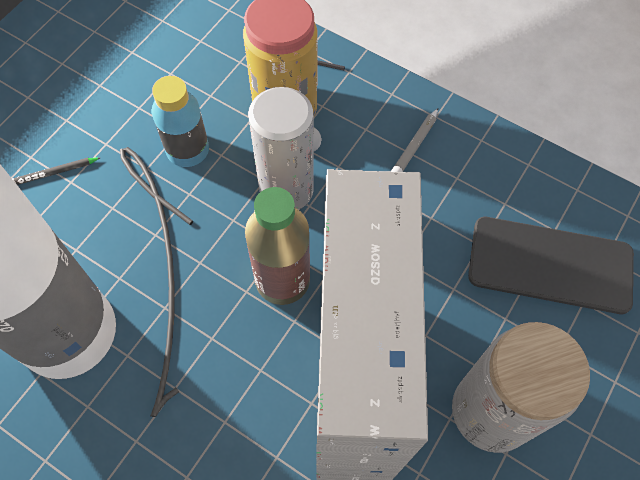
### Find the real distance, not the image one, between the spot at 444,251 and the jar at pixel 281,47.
24.1 cm

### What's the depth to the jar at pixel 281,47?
59.8 cm

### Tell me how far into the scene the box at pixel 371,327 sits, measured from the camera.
40.2 cm

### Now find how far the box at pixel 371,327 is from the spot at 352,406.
4.7 cm

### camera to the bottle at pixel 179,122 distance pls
63.3 cm

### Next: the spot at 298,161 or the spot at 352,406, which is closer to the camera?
the spot at 352,406

